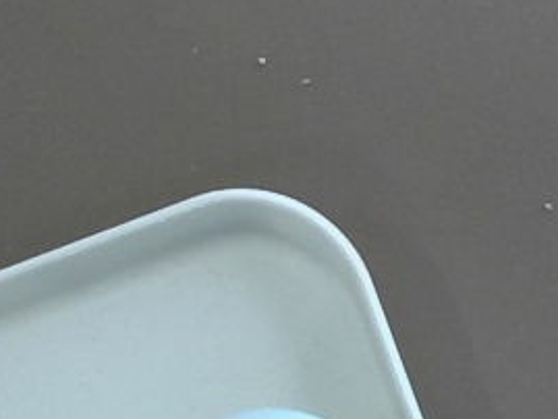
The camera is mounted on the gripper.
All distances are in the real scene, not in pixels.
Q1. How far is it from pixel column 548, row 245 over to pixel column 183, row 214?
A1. roughly 9.2 centimetres

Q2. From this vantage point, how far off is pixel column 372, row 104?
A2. roughly 24.6 centimetres

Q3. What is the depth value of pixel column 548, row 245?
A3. roughly 23.7 centimetres

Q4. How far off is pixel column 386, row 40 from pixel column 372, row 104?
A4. roughly 1.7 centimetres

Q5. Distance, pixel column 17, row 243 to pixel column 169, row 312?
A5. roughly 4.6 centimetres

